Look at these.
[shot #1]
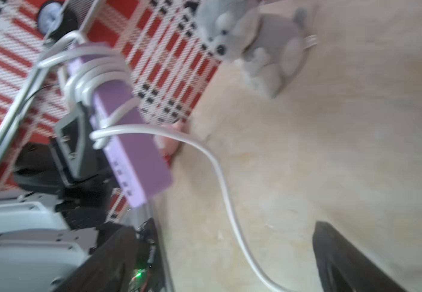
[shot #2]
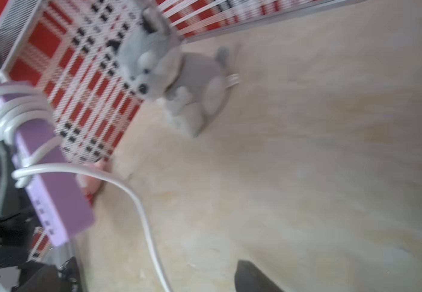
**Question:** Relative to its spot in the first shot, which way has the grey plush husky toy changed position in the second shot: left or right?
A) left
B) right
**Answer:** A)

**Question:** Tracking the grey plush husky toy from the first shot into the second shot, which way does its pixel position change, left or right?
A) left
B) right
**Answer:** A)

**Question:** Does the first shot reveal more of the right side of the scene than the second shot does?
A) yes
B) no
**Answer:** B)

